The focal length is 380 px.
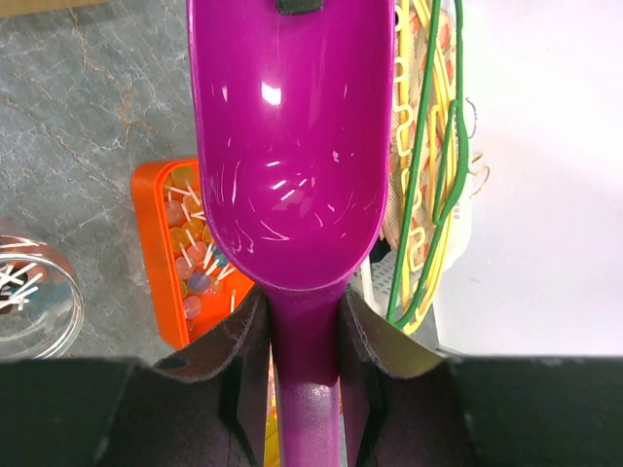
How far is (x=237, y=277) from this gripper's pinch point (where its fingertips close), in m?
0.277

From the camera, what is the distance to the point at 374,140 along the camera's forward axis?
11.7 centimetres

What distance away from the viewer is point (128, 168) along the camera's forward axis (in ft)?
1.080

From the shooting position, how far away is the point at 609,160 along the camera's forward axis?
18.16 inches

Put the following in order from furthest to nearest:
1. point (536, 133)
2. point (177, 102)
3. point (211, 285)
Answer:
point (536, 133), point (211, 285), point (177, 102)

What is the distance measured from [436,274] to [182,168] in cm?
34.4

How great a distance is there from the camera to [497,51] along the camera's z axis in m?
0.483

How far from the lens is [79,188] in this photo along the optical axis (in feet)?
1.000

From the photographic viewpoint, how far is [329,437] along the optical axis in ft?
0.421

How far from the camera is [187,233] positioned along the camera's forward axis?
0.366 meters

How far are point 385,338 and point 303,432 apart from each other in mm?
59

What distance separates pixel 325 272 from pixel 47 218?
27.4 cm

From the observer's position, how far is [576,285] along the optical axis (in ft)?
1.850

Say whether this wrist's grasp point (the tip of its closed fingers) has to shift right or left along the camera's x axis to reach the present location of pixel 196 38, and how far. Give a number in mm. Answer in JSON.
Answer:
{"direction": "left", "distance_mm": 28}

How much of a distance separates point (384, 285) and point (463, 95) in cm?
27.1

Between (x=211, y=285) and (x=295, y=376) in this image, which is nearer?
(x=295, y=376)

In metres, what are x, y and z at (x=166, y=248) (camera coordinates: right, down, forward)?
(-0.116, 0.012, 0.309)

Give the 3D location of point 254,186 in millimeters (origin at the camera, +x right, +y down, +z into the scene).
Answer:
(-17, -15, 116)

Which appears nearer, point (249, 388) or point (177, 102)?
point (249, 388)

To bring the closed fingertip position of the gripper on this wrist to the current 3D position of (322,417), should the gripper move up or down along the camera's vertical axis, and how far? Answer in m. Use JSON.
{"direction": "down", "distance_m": 0.040}

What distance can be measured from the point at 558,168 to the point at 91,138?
546mm

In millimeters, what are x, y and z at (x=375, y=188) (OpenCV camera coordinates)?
(20, -14, 118)

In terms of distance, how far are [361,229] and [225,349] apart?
5.6 cm

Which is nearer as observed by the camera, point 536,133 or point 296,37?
point 296,37

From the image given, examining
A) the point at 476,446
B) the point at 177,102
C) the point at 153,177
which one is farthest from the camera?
the point at 177,102

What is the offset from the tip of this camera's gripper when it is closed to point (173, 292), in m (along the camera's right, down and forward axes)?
(-0.112, 0.028, 0.169)

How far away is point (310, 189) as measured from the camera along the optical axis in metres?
0.119
